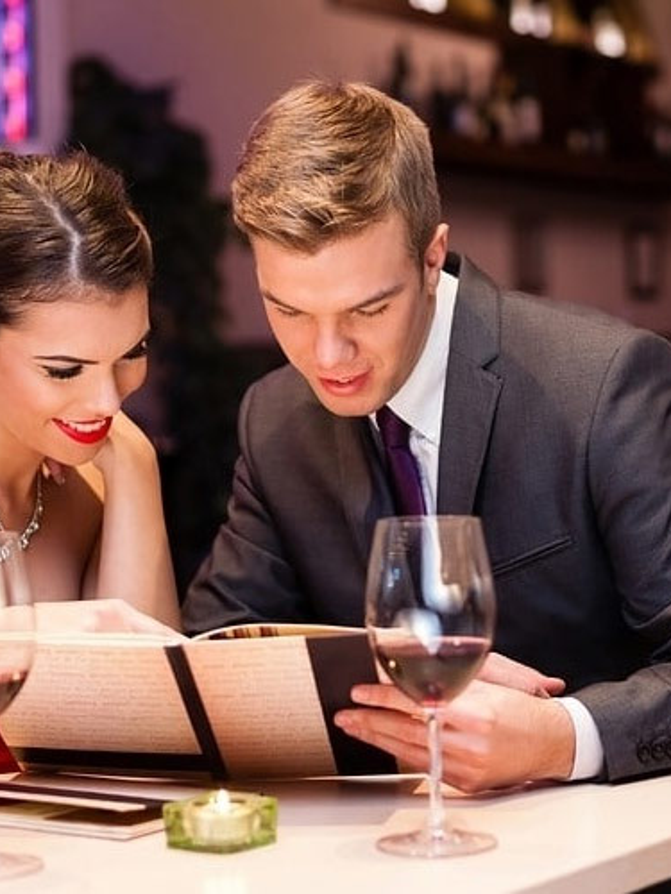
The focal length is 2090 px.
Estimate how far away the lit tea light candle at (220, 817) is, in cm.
160.8
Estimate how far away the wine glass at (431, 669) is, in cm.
157.3
